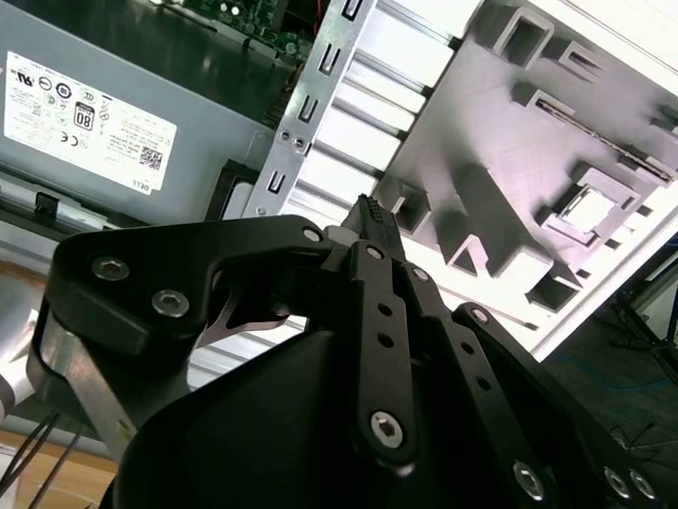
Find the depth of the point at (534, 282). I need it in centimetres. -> approximately 25.5 cm
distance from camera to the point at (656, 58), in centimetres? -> approximately 31.5 cm
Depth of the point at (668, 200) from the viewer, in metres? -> approximately 0.381 m
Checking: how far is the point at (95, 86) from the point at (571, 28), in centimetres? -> approximately 31.7 cm
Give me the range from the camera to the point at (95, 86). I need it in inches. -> approximately 7.5 in
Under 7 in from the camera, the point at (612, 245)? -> nope
